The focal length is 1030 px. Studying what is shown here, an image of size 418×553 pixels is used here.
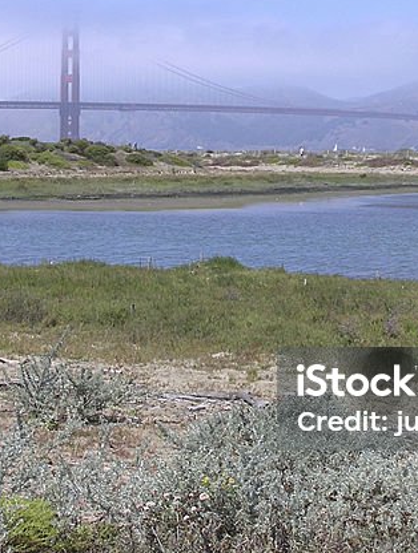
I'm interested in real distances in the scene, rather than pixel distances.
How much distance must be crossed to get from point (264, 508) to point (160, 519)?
1.95ft

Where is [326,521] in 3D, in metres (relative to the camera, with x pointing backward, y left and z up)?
(-5.61, -0.63, -1.30)

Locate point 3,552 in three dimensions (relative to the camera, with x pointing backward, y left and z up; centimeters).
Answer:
(-574, 107, -144)

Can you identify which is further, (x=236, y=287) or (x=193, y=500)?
(x=236, y=287)

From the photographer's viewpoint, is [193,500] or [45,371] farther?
[45,371]

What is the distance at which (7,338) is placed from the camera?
582 inches

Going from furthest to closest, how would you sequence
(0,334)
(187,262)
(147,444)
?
(187,262) → (0,334) → (147,444)

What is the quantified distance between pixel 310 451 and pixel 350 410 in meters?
2.90

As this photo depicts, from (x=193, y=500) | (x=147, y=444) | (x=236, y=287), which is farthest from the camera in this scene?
(x=236, y=287)

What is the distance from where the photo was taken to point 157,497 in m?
5.84

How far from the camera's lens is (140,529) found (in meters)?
5.41

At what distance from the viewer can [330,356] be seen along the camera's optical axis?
14.2 meters

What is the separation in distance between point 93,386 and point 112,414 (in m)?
0.43

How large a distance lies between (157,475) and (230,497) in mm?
586

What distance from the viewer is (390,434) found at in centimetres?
881

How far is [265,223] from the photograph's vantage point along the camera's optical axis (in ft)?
140

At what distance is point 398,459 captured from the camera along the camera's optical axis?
24.7 feet

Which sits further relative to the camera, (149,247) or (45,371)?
(149,247)

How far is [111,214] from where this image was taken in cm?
4588

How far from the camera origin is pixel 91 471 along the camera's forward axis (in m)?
6.81

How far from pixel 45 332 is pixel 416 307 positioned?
6449mm

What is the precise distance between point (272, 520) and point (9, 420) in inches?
192

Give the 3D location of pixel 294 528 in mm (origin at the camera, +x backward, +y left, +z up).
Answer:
(-5398, -446, -1282)
